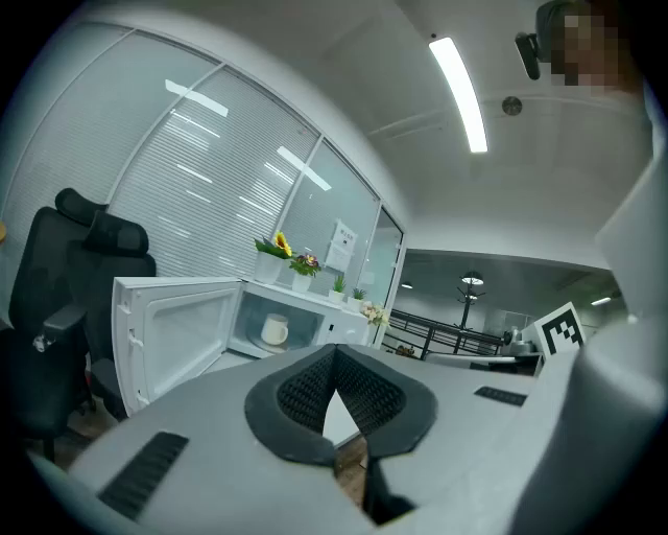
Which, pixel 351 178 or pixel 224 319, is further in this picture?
pixel 351 178

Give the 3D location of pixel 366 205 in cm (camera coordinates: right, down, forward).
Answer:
(37.9, -73.4, 178.1)

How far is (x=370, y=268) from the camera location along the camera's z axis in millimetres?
2024

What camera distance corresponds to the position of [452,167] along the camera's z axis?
1.944m

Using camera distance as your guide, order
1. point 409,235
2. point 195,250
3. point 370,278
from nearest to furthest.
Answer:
point 195,250, point 370,278, point 409,235

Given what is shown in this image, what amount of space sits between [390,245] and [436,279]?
231.5cm

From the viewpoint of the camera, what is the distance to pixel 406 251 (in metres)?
2.633

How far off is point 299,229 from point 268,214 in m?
0.269

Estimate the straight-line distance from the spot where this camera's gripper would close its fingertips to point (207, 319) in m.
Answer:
0.377

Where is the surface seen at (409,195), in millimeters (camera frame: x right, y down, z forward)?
(1347, -1284, 2550)

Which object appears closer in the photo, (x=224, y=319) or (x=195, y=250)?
(x=224, y=319)

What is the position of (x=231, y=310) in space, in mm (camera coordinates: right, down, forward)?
(-308, 131, 410)

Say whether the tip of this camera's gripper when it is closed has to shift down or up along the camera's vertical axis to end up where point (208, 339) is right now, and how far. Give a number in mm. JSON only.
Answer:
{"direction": "down", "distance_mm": 133}

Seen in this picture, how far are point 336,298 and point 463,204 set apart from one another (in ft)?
9.160

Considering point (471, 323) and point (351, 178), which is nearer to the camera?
point (351, 178)

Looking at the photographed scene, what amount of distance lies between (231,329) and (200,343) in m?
0.142

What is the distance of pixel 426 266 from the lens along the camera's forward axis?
3920 millimetres

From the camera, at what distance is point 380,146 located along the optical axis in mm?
1892

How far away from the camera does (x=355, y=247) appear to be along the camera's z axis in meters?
1.698

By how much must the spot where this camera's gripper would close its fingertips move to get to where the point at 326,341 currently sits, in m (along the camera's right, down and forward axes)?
(-0.038, 0.197, 0.392)

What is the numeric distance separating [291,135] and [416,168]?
2.299 meters

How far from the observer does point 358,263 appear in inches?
69.31

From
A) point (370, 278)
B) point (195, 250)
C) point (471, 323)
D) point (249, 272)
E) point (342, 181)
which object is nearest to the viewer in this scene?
point (195, 250)

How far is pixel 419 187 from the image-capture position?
2674 millimetres

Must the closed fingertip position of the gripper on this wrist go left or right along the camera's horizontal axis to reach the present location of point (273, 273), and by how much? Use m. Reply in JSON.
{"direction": "left", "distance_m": 0.215}

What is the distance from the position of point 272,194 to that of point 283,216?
0.181 meters

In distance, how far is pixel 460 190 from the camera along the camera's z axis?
6.929ft
